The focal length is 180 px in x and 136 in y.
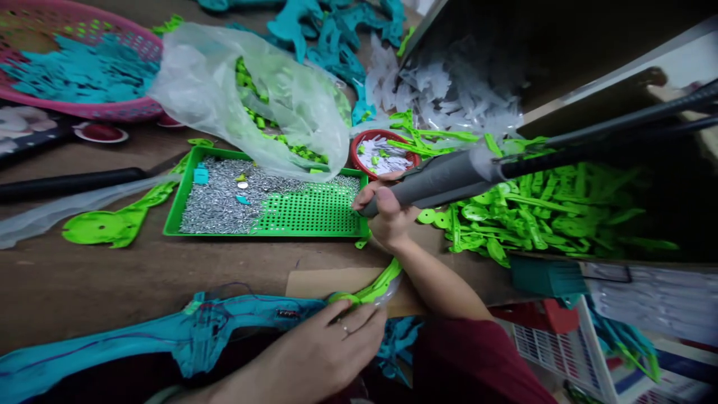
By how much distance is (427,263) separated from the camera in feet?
0.810

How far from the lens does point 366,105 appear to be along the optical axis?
0.381 metres

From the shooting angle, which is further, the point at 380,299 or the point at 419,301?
the point at 419,301

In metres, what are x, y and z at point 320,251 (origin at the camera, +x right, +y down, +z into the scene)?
(-0.048, 0.099, 0.276)

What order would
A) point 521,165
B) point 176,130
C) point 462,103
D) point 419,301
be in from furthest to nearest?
point 462,103 → point 419,301 → point 176,130 → point 521,165

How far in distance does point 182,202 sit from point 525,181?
0.636 metres

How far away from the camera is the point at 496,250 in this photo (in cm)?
36.4

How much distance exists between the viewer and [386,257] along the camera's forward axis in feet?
1.043

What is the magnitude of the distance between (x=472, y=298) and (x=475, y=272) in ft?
0.482

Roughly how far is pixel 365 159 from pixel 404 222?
19.9cm

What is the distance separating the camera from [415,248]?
9.56 inches

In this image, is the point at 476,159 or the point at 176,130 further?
the point at 176,130

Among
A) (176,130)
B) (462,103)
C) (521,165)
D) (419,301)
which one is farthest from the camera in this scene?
(462,103)

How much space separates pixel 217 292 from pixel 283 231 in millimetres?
121

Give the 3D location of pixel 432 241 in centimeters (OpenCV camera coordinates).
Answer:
(16.8, 10.2, 36.3)

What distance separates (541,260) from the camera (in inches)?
14.93

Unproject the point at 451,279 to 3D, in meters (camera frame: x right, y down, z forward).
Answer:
(0.147, 0.146, 0.257)

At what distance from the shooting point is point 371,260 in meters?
0.305

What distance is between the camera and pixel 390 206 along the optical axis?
167 mm

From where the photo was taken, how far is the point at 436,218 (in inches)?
14.53

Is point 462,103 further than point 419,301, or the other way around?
point 462,103

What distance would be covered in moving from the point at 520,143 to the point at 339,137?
48.2 centimetres

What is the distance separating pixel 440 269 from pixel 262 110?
1.379 feet
